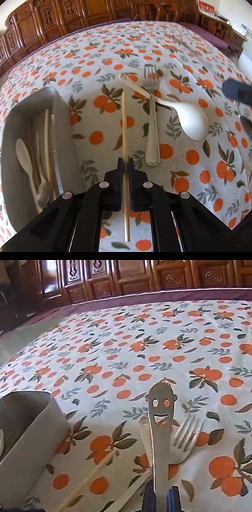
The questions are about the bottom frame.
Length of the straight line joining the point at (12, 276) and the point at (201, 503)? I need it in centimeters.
235.9 cm
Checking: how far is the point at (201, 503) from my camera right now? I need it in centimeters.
18.9 cm
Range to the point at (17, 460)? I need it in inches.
9.7 in
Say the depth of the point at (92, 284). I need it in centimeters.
158.3 cm
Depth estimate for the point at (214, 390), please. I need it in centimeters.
31.0 cm
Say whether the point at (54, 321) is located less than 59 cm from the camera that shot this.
no
